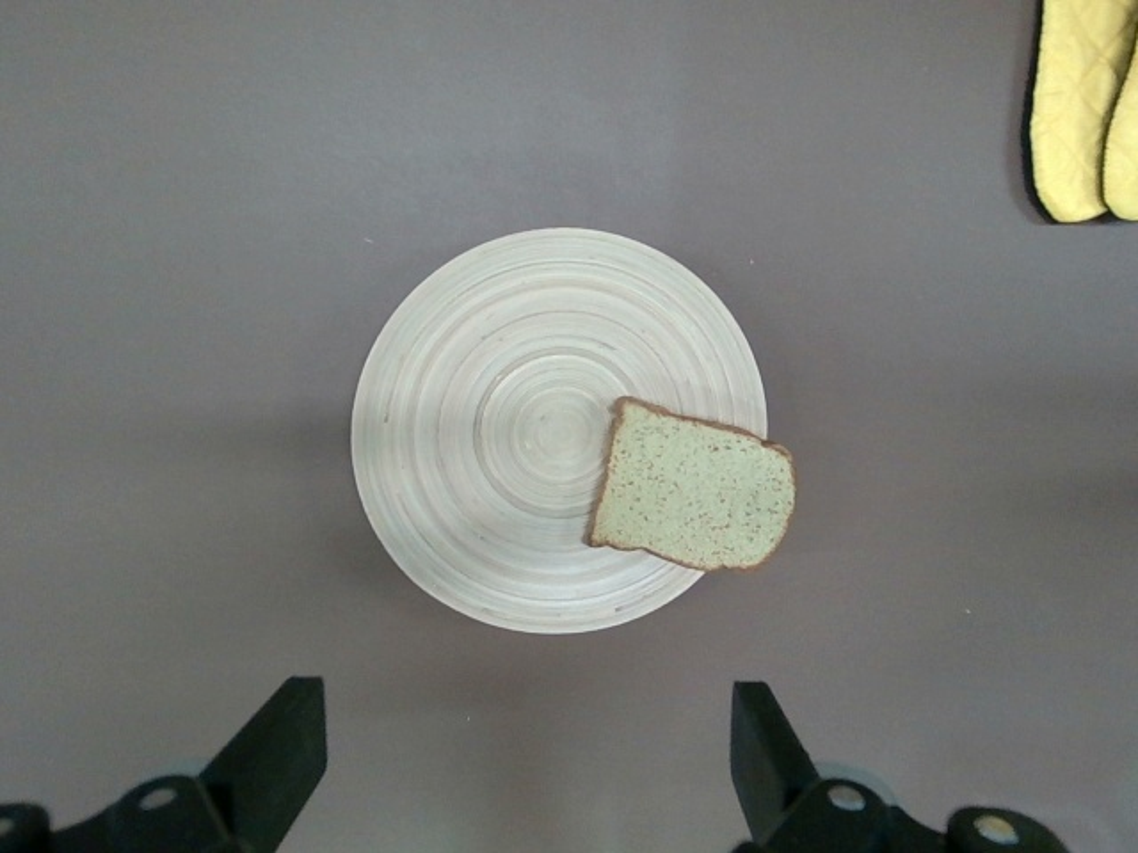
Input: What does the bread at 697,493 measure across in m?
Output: 0.138 m
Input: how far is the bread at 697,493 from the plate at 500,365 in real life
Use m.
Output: 0.172 m
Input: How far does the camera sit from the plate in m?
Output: 0.501 m
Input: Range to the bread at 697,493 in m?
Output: 0.506 m
